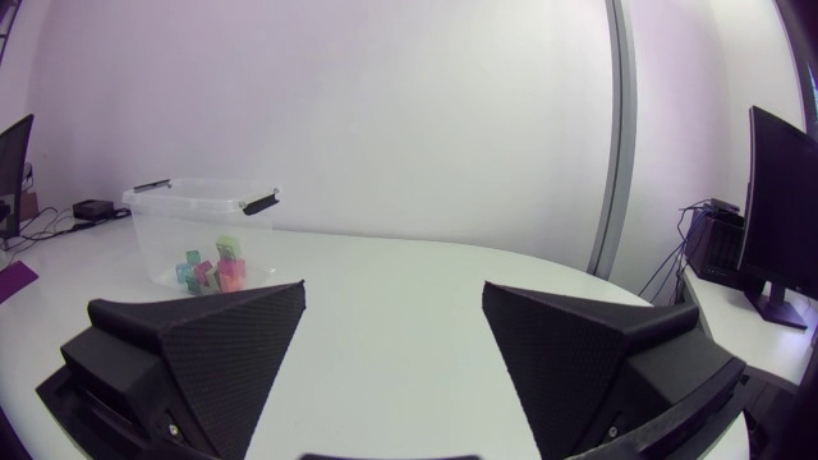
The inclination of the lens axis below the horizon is 17 deg.
